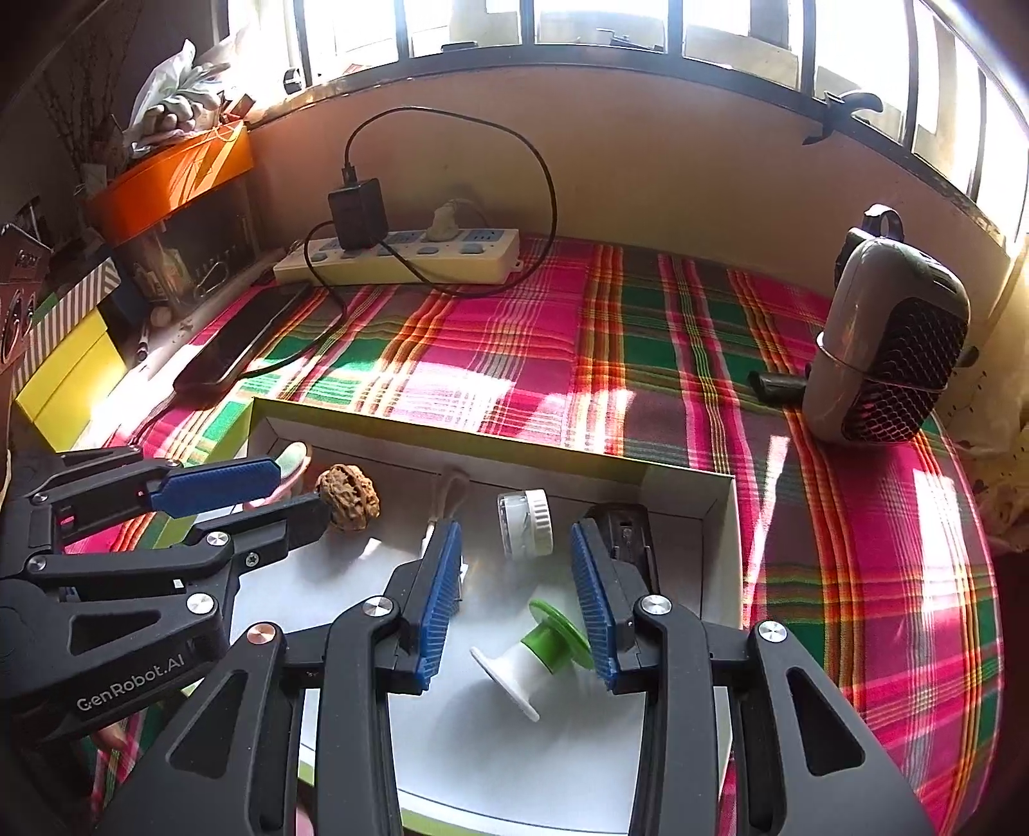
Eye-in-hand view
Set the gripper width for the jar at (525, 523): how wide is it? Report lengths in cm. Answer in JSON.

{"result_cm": 1.9}

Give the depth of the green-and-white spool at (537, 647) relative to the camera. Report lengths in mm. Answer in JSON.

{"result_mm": 114}

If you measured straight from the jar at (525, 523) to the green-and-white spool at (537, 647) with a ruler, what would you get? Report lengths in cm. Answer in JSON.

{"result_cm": 4.7}

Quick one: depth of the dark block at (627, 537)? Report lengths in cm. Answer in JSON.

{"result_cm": 14.3}

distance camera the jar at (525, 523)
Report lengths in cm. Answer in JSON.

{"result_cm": 14.5}

